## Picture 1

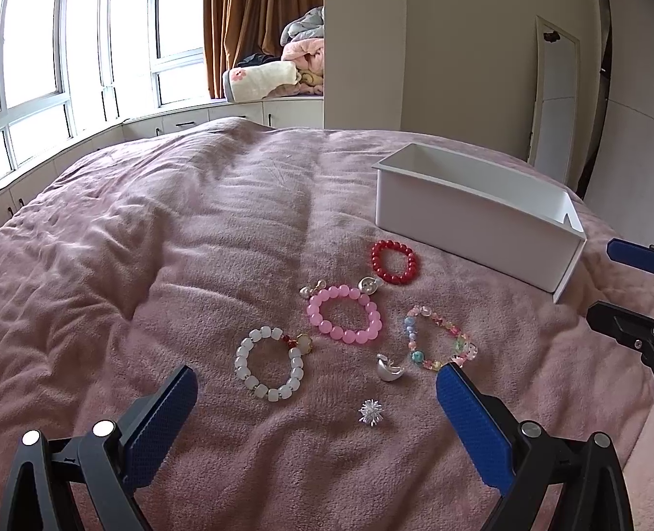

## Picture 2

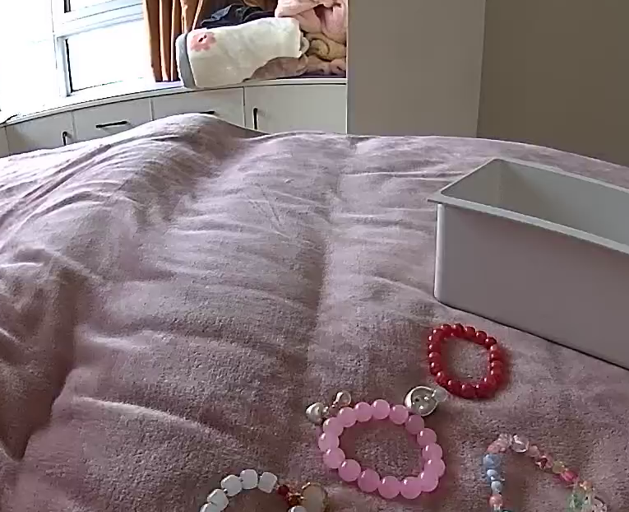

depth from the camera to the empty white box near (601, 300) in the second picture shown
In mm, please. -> 331 mm.
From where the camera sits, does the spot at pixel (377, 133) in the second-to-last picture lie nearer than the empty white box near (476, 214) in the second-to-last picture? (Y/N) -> N.
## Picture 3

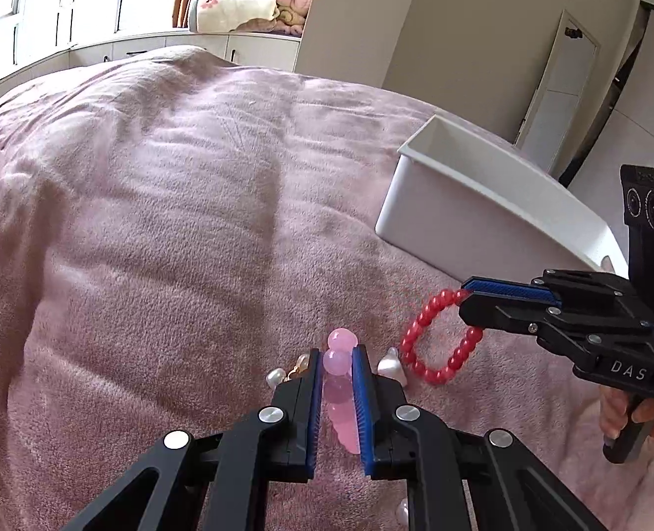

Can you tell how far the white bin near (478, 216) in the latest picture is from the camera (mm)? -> 227 mm.
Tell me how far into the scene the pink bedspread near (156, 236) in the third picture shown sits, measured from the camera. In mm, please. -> 189 mm.
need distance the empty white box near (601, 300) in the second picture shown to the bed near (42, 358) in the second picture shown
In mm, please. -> 415 mm.
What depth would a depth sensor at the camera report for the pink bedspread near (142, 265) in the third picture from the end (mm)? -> 313 mm.
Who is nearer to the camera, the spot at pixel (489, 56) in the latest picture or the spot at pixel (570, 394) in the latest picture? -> The spot at pixel (570, 394) in the latest picture.
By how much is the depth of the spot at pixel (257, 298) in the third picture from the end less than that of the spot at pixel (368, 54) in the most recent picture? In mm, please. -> 754 mm.
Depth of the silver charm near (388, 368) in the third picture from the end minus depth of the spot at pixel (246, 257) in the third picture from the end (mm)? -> -82 mm.
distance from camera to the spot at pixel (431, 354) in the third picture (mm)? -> 212 mm.
